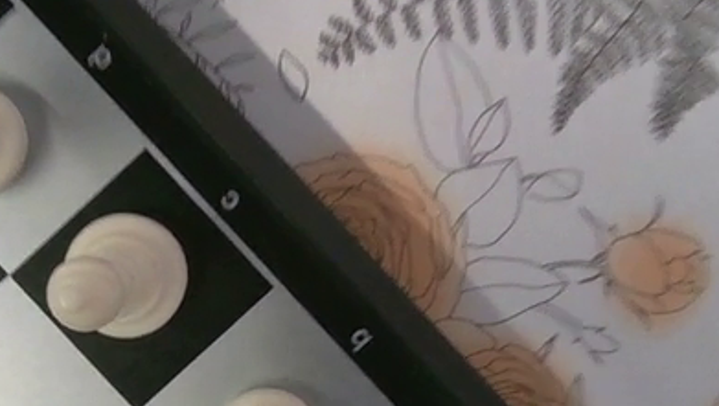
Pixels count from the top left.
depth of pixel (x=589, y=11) Approximately 15.1 cm
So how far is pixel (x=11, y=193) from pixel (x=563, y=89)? Approximately 10.0 cm
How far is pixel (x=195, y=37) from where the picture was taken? Approximately 14.5 cm
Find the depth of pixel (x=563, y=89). Approximately 15.1 cm
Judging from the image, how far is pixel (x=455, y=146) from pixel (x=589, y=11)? Approximately 3.5 cm
